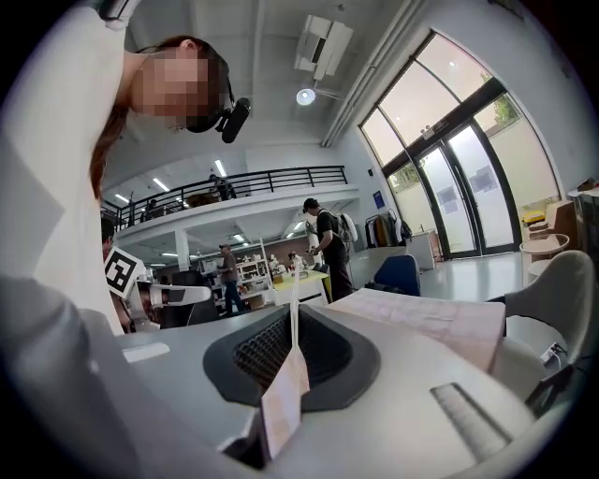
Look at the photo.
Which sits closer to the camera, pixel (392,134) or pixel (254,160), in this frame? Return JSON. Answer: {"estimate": "pixel (392,134)"}
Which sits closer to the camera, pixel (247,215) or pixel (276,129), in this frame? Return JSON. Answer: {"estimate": "pixel (247,215)"}
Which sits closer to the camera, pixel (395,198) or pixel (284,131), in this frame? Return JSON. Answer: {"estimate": "pixel (395,198)"}
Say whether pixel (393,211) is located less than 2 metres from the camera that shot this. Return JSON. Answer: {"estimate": false}
